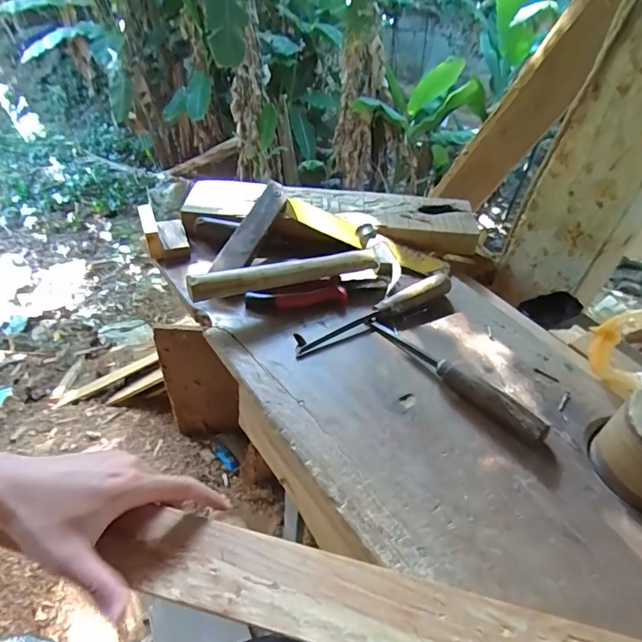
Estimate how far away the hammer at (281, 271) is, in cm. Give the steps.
Edges: (186, 279), (399, 264)
Real span across the line of sight ≈ 28.2 cm
Span in the image = √((399 - 186)² + (279 - 264)²) = 214 px
Focal length ≈ 450 px
Depth = focal length × real span / span in the image = 450 × 28.2 / 214 = 59.3 cm
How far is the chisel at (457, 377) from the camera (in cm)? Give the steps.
Edges: (374, 322), (545, 439)
Real span across the line of sight ≈ 23.0 cm
Span in the image = √((545 - 374)² + (439 - 322)²) = 207 px
Depth = focal length × real span / span in the image = 450 × 23.0 / 207 = 50.0 cm
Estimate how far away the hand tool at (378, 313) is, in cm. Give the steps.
Edges: (296, 347), (450, 280)
Real span across the line of sight ≈ 21.2 cm
Span in the image = √((450 - 296)² + (347 - 280)²) = 168 px
Depth = focal length × real span / span in the image = 450 × 21.2 / 168 = 56.8 cm
